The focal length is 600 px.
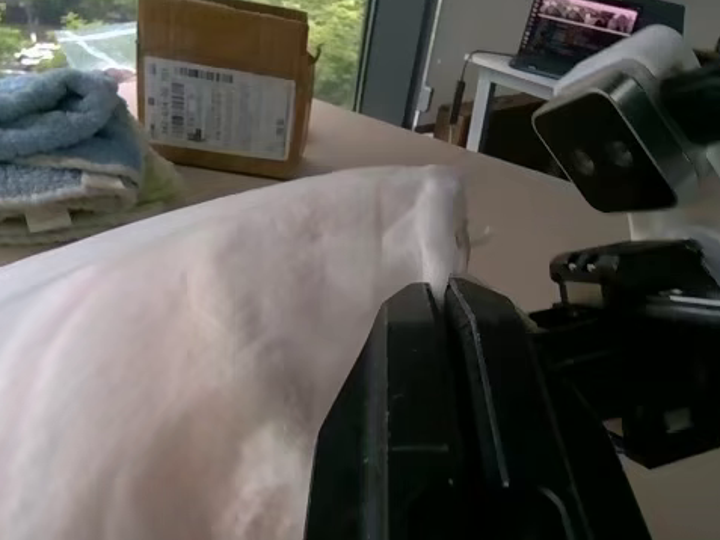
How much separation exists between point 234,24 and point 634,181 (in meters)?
0.380

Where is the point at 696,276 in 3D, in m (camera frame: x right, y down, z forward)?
(0.094, 0.002, 0.161)

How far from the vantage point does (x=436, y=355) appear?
0.237ft

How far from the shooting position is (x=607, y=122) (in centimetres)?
15.4

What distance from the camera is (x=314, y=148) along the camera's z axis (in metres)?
0.604

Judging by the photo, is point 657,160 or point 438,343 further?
point 657,160

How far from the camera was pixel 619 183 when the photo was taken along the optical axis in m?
0.167

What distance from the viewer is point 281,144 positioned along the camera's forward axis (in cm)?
49.7

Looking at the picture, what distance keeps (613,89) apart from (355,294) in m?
0.092

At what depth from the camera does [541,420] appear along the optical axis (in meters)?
0.063

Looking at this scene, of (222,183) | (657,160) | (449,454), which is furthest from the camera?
(222,183)

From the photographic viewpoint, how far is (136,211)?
389 mm

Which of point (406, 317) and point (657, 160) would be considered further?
point (657, 160)

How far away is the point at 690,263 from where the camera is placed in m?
0.161

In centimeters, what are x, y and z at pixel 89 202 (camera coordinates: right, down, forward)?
(-16.4, -4.1, 36.4)

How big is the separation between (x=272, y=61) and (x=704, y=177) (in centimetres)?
38.1

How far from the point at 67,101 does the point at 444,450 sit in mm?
376

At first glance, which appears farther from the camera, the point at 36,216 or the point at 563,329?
the point at 36,216

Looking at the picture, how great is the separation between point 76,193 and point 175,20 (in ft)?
0.593

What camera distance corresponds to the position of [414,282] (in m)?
0.096

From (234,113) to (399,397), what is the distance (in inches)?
17.97

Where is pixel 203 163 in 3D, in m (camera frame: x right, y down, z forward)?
(-0.132, -0.090, 0.507)

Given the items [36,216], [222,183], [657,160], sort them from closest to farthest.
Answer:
[657,160] < [36,216] < [222,183]
